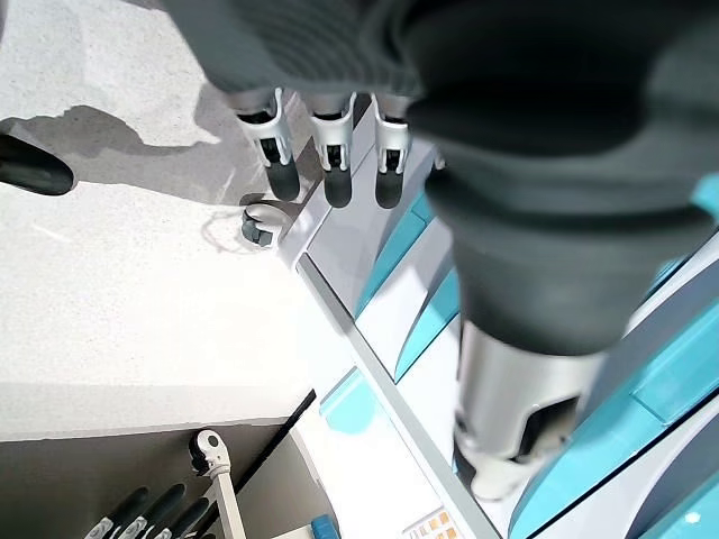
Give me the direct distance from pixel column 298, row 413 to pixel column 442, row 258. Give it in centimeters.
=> Straight line: 120 cm.
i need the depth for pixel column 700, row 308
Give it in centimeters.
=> It's about 25 cm away.
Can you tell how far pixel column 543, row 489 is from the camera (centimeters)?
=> It's 30 cm away.
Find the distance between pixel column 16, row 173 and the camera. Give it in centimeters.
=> Close to 52 cm.
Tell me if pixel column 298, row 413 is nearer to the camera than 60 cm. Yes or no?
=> No
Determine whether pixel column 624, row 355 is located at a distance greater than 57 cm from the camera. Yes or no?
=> No
